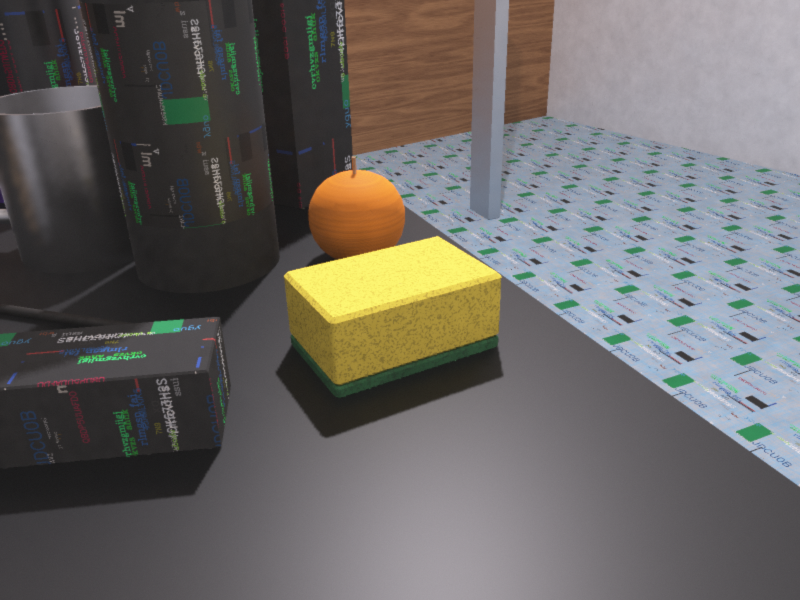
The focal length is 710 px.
[request] Camera distance of the sponge at pixel (391, 313) in millimeters?
[reply] 305
[request] the depth at point (335, 288) in millimeters?
[reply] 318
[request] What depth would a depth sensor at the camera report for point (46, 452) in millimeters?
[reply] 272
[request] Along the viewing direction, how far away is point (389, 59) in millimeters?
[reply] 3679
[request] Estimate the distance that separates the sponge at pixel (391, 313) and point (214, 41). (in millimeters)
[reply] 172
[request] Would point (235, 14) be farther from the viewpoint than point (453, 158)? (Y/N)
[reply] N
[request] Estimate, in the real 3D scene, the distance from point (335, 288) to point (235, 14). (in millimeters)
[reply] 159
